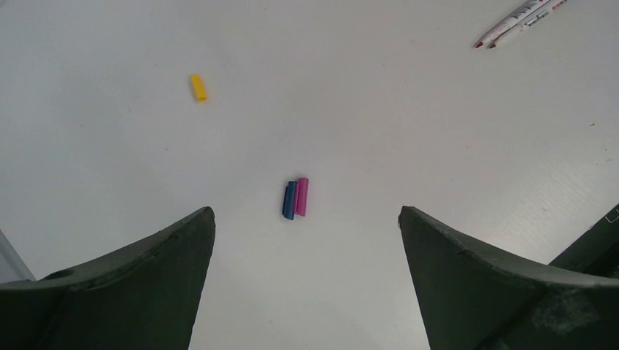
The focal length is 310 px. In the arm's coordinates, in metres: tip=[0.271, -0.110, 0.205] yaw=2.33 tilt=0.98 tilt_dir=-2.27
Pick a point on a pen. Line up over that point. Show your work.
Pen: pixel (490, 38)
Going straight down, the gripper lands at: (338, 208)
Error right in the picture ≈ 0.161 m
Error up in the picture ≈ 0.175 m
Picture right, in the arm's axes = (cos(yaw), sin(yaw)) = (cos(2.33), sin(2.33)) = (-0.688, 0.725)
Picture up, in the arm's axes = (-sin(yaw), cos(yaw)) = (-0.725, -0.688)
Move = error right · picture right + error up · picture up = 0.161 · (-0.688, 0.725) + 0.175 · (-0.725, -0.688) = (-0.238, -0.004) m
Target = tip + move = (0.271, -0.110) + (-0.238, -0.004) = (0.033, -0.114) m
Length of the move = √((-0.238)² + (-0.004)²) = 0.238 m
Already lined up (within 0.02 m)? 0.238 ≥ 0.02, so no
